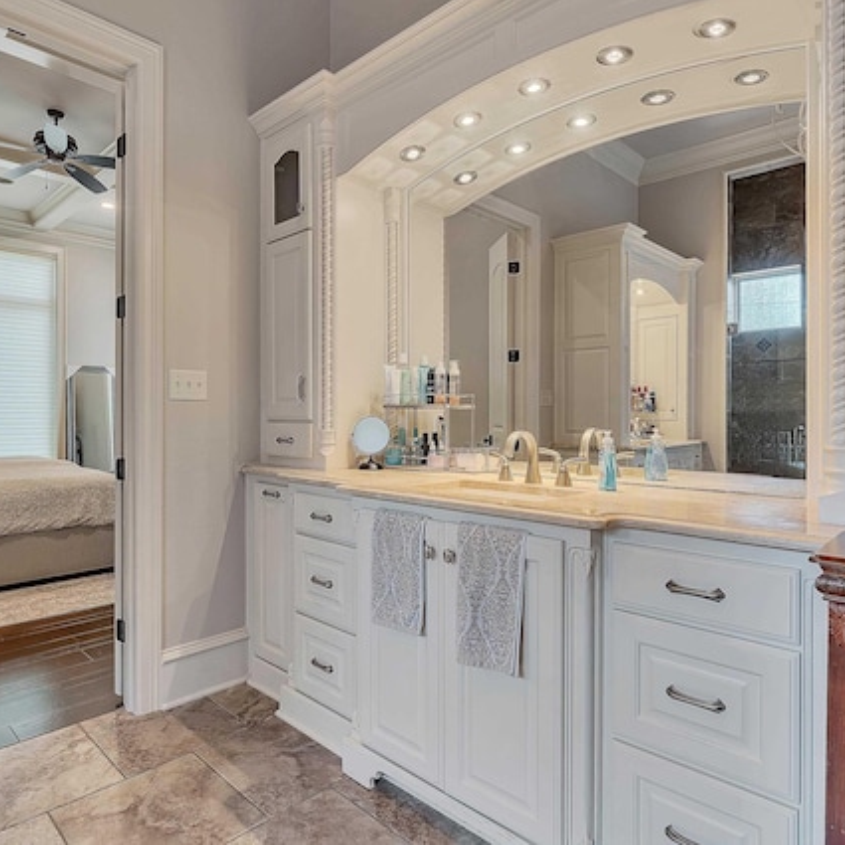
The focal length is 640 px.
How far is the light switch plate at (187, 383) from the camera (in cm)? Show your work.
Endpoints: (168, 385), (207, 385)
Real size ≈ 16.0 cm
Apparent size = 207 − 168 = 39 px
Distance = focal length × real size ÷ apparent size = 640 × 16.0 ÷ 39 = 262.6 cm
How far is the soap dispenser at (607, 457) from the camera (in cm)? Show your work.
Endpoints: (608, 430), (608, 491)
Real size ≈ 20.4 cm
Apparent size = 491 − 430 = 61 px
Distance = focal length × real size ÷ apparent size = 640 × 20.4 ÷ 61 = 214.0 cm
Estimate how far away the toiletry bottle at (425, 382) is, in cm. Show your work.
Endpoints: (425, 360), (426, 404)
Real size ≈ 18.7 cm
Apparent size = √((426 − 425)² + (404 − 360)²) = 44 px
Distance = focal length × real size ÷ apparent size = 640 × 18.7 ÷ 44 = 272.0 cm
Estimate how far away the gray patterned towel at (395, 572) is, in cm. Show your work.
Endpoints: (398, 510), (398, 632)
Real size ≈ 35.5 cm
Apparent size = 632 − 510 = 122 px
Distance = focal length × real size ÷ apparent size = 640 × 35.5 ÷ 122 = 186.2 cm
